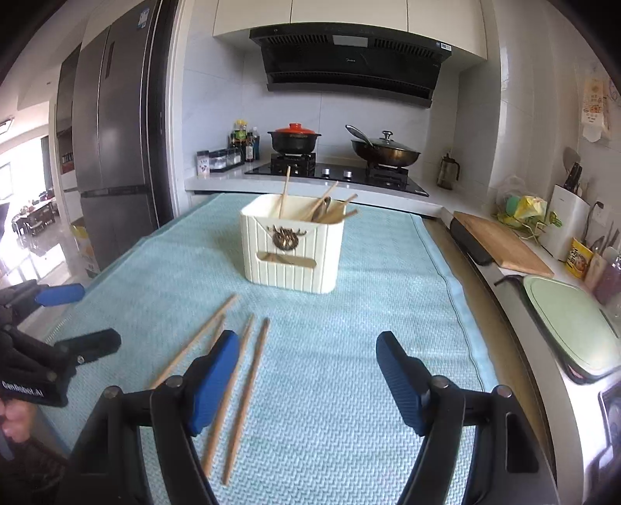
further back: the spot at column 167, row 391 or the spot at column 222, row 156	spot at column 222, row 156
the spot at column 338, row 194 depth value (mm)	801
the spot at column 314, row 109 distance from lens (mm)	1125
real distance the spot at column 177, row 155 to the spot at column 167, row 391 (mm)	999
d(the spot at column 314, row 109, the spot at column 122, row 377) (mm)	1409
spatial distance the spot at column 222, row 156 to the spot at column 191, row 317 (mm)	892
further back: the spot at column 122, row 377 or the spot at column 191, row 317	spot at column 191, row 317
